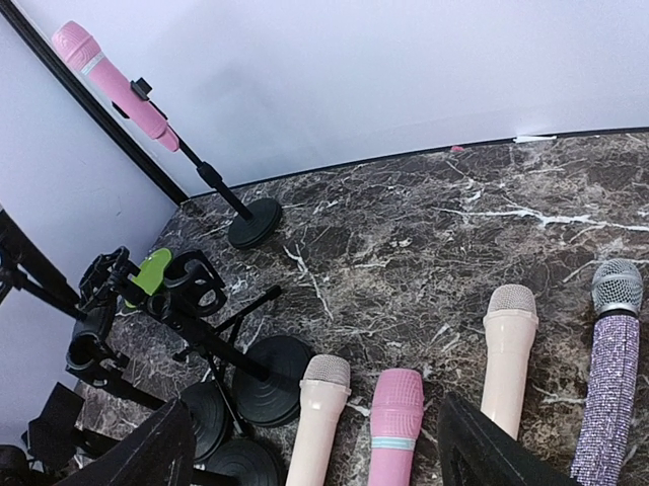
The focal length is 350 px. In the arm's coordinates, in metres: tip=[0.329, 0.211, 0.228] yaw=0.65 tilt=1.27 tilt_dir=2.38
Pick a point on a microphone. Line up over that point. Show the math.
Microphone: pixel (510, 321)
Spot straight below the gripper: (442, 473)
Gap right in the image ≈ 0.084 m
Gap up in the image ≈ 0.098 m
Image right, in the arm's axes = (cos(yaw), sin(yaw)) = (cos(0.65), sin(0.65)) = (0.796, 0.605)
Image up, in the arm's axes = (-sin(yaw), cos(yaw)) = (-0.605, 0.796)
Move = gap right · image right + gap up · image up = 0.084 · (0.796, 0.605) + 0.098 · (-0.605, 0.796) = (0.008, 0.129) m
Goal = tip + move = (0.329, 0.211) + (0.008, 0.129) = (0.337, 0.340) m
Length of the move = √(0.008² + 0.129²) = 0.129 m
Lined up before the move (within 0.02 m)? 0.129 ≥ 0.02, so no
